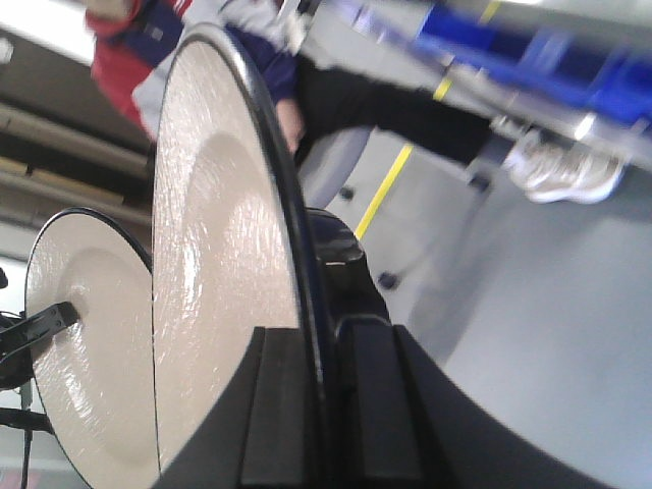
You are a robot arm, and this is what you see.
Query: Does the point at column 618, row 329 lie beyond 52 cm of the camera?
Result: yes
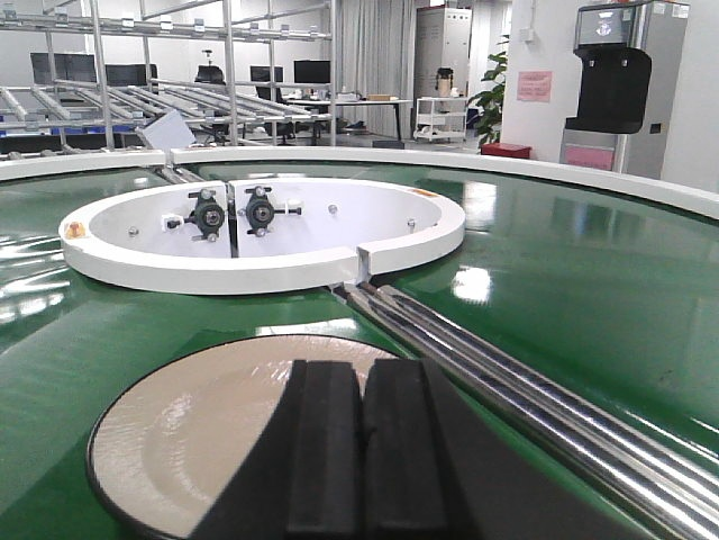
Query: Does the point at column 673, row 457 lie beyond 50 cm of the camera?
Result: no
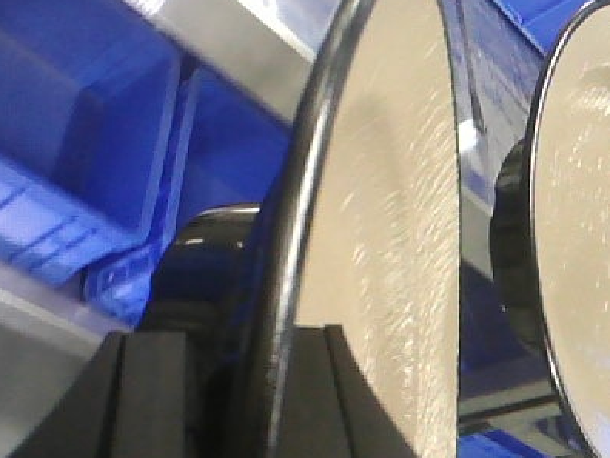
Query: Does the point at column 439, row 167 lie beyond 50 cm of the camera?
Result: no
